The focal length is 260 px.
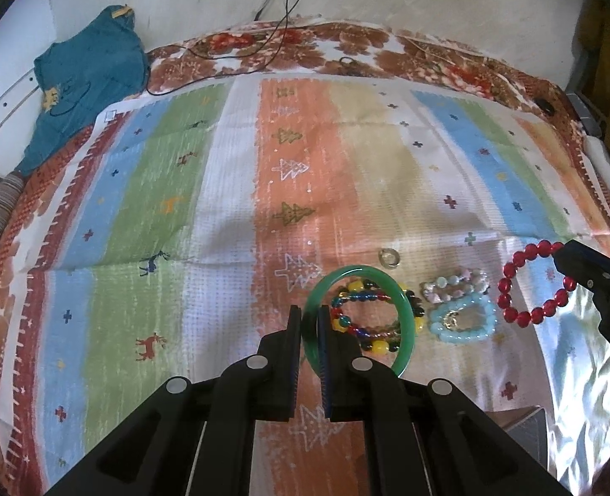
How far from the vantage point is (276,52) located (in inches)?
19.46

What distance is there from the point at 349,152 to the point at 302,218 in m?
0.12

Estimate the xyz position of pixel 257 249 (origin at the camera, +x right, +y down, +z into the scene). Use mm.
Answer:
(-43, 1, 235)

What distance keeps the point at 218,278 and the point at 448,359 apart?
21.5 centimetres

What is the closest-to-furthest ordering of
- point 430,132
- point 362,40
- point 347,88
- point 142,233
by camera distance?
point 142,233 → point 430,132 → point 347,88 → point 362,40

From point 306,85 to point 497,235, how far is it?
39.7 centimetres

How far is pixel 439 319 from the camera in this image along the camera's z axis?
20.0 cm

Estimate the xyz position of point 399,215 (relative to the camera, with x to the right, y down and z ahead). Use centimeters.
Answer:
(9.8, -3.4, 25.6)

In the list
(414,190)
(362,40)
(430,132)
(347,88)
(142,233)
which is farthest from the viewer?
(362,40)

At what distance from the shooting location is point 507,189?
29.3 centimetres

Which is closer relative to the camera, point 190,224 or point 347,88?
point 190,224

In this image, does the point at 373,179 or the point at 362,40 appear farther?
the point at 362,40

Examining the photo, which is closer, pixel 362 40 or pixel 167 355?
pixel 167 355

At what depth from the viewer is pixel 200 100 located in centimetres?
38.2

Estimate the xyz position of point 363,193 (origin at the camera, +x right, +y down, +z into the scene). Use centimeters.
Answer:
(6.4, -5.9, 27.3)

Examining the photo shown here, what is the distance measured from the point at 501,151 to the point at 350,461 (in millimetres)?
513

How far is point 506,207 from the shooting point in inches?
10.70

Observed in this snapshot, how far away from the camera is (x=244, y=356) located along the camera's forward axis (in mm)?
183

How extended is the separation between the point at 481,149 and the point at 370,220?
0.29 m

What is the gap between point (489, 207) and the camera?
0.878 feet

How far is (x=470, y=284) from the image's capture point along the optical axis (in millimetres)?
216

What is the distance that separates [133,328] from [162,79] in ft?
1.90

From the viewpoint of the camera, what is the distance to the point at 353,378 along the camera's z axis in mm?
70
